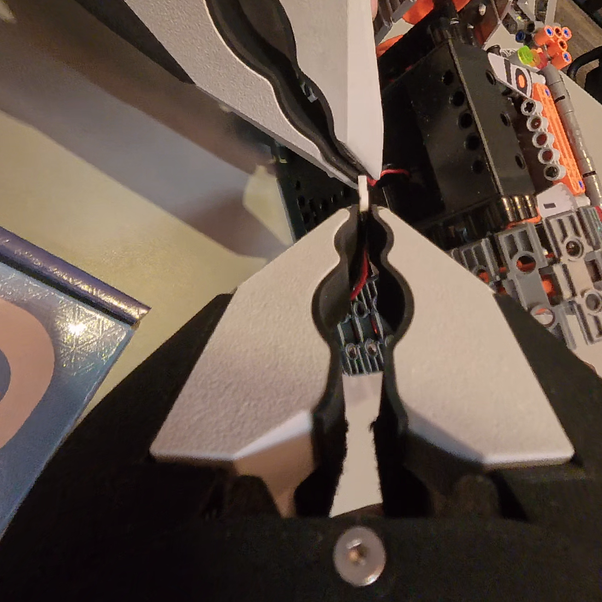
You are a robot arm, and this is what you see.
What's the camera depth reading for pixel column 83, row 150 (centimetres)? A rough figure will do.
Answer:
It's about 20 centimeters away.
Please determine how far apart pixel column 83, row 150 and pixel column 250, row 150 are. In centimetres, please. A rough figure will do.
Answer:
Around 7 centimeters.
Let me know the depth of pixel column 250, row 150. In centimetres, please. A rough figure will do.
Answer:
About 23 centimeters.
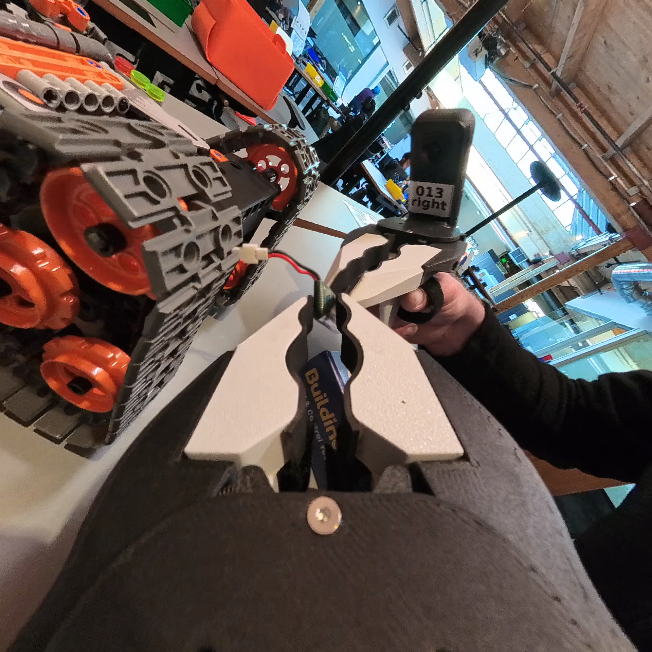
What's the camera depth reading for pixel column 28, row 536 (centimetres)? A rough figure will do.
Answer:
It's about 10 centimeters away.
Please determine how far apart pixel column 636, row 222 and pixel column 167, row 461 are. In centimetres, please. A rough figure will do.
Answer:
Around 607 centimeters.
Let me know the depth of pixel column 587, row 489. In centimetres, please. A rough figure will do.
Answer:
About 79 centimeters.
